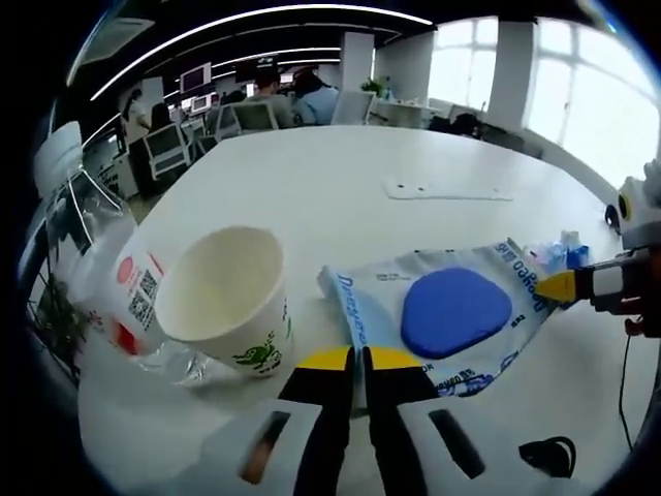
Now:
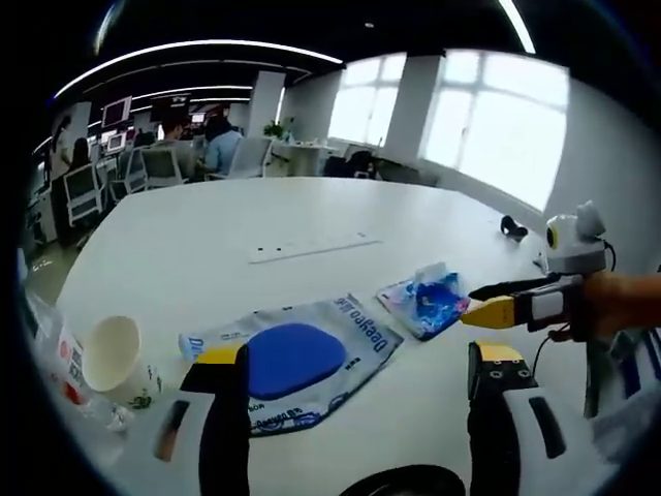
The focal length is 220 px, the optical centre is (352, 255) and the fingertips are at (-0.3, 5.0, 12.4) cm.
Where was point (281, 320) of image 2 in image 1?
[444, 264]
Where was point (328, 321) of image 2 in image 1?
[493, 270]
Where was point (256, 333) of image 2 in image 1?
[419, 276]
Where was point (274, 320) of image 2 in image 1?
[436, 263]
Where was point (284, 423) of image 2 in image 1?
[455, 388]
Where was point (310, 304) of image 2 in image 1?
[471, 249]
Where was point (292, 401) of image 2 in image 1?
[463, 360]
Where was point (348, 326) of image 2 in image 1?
[512, 278]
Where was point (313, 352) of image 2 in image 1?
[481, 304]
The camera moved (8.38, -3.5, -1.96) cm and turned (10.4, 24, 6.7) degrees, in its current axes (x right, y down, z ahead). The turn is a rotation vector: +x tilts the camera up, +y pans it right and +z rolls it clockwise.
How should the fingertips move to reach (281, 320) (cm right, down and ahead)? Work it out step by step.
Match in image 1: (444, 264)
Lens distortion: too large to triangulate
Estimated depth ≈ 22.9 cm
Right of the camera ≈ -7.9 cm
Down from the camera ≈ 7.3 cm
From the fingertips = (right, down, depth) - fingertips = (-7.9, 7.3, 22.9) - (-0.3, 5.0, 12.4) = (-7.6, 2.3, 10.5) cm
Between the fingers? no
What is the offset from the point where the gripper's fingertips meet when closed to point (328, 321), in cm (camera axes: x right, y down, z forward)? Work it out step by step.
Match in image 1: (493, 270)
Lens distortion: too large to triangulate
Estimated depth ≈ 24.6 cm
Right of the camera ≈ -2.7 cm
Down from the camera ≈ 7.7 cm
From the fingertips = (right, down, depth) - fingertips = (-2.7, 7.7, 24.6) - (-0.3, 5.0, 12.4) = (-2.4, 2.7, 12.2) cm
Between the fingers? no
